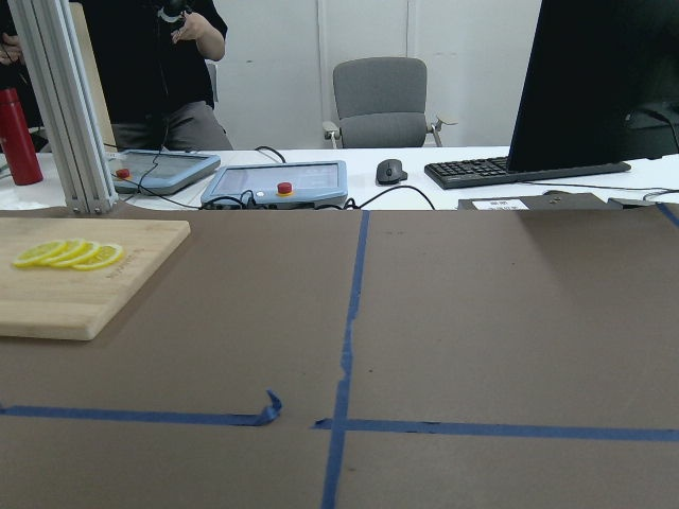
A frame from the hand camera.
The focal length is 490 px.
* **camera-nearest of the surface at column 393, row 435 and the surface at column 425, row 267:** surface at column 393, row 435
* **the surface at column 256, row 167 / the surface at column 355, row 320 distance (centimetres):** 76.3
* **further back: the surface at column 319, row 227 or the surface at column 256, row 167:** surface at column 256, row 167
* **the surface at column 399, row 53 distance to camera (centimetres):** 238.4
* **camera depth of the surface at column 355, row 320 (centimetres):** 46.9
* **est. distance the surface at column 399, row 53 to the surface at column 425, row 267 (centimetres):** 208.8
